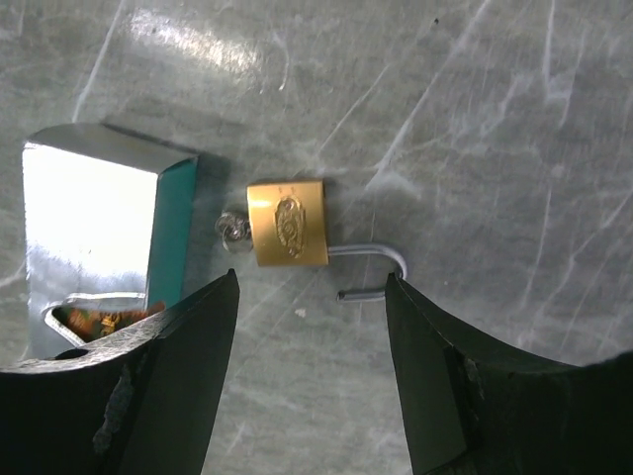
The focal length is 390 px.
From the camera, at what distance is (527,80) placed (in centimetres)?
14.3

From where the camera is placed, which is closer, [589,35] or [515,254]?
[589,35]

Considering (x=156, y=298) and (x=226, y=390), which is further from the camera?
(x=226, y=390)

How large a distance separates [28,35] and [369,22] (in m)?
0.133

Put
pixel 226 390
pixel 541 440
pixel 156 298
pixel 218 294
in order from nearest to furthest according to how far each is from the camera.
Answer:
pixel 541 440 < pixel 218 294 < pixel 156 298 < pixel 226 390

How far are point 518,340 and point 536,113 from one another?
0.104m

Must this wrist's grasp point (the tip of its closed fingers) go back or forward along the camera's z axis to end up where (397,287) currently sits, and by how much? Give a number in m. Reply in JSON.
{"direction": "back", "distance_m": 0.024}

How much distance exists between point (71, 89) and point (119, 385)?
143 millimetres

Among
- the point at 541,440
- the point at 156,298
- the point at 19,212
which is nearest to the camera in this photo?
the point at 541,440

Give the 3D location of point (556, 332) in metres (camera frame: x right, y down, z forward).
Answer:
(0.109, 0.045, 0.181)

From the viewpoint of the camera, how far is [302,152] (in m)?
0.160

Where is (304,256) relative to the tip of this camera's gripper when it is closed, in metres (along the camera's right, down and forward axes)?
(-0.003, -0.009, 0.015)

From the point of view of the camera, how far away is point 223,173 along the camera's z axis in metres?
0.166

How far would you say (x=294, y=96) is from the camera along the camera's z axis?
15.2cm

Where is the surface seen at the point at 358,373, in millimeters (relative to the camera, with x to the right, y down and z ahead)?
(18, 70, 198)

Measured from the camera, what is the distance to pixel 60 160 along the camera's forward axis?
12.7cm

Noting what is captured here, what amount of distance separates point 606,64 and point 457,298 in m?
0.107

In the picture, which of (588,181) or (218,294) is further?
(588,181)

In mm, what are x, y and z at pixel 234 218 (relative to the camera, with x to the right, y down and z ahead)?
(-39, -7, 169)

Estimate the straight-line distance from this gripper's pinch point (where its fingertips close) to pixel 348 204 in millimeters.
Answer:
39

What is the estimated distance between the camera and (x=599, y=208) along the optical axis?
15.8 cm

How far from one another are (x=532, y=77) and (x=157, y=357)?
0.153 metres

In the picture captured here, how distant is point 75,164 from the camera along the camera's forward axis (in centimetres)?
12.8

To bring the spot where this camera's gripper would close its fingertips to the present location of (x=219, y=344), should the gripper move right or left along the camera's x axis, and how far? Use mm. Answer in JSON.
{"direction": "left", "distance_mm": 28}

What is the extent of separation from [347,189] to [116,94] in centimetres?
10.2

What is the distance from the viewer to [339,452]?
219mm

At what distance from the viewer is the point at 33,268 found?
5.60 inches
